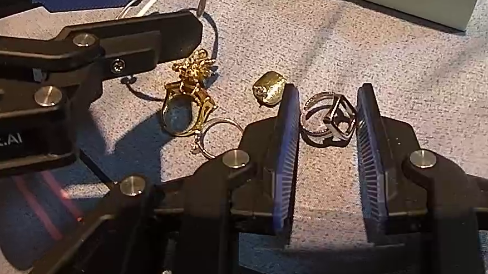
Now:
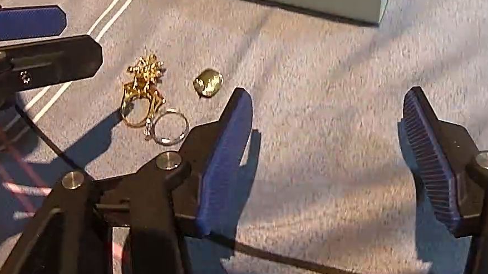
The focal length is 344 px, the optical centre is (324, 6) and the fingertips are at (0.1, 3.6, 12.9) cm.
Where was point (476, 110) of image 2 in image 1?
out of view
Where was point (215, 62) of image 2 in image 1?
[279, 63]
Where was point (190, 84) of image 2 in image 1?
[247, 89]
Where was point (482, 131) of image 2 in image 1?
out of view
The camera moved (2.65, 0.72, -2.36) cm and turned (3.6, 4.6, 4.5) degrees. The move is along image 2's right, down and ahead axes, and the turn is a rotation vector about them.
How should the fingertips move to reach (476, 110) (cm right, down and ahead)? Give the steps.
Same point in image 1: out of view, so can't triangulate
Estimated depth: about 12.9 cm
Right of the camera: about 6.3 cm
Down from the camera: about 4.3 cm
Offset = (right, down, depth) - fingertips = (6.3, 4.3, 12.9) - (0.1, 3.6, 12.9) = (6.2, 0.7, 0.0) cm
Between the fingers? no
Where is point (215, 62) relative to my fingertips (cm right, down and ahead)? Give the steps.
Same point in image 1: (279, 63)
Lens distortion: too large to triangulate
Estimated depth: about 16.6 cm
Right of the camera: about -5.5 cm
Down from the camera: about 2.8 cm
Offset = (right, down, depth) - fingertips = (-5.5, 2.8, 16.6) - (0.1, 3.6, 12.9) = (-5.6, -0.8, 3.7) cm
Between the fingers? no
